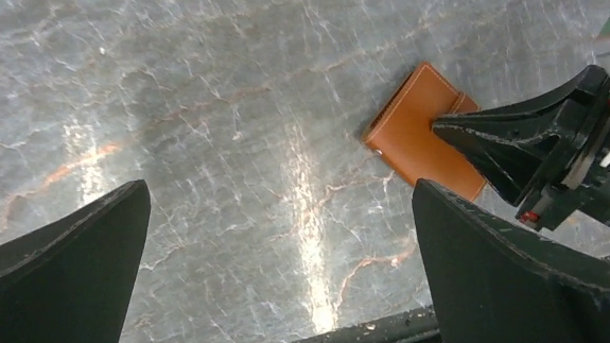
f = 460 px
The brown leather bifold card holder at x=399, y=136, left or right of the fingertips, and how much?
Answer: right 8.8 centimeters
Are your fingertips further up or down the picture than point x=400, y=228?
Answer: up
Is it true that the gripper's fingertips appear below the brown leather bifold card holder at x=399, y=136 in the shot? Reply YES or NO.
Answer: YES
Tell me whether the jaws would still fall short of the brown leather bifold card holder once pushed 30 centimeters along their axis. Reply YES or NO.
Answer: NO
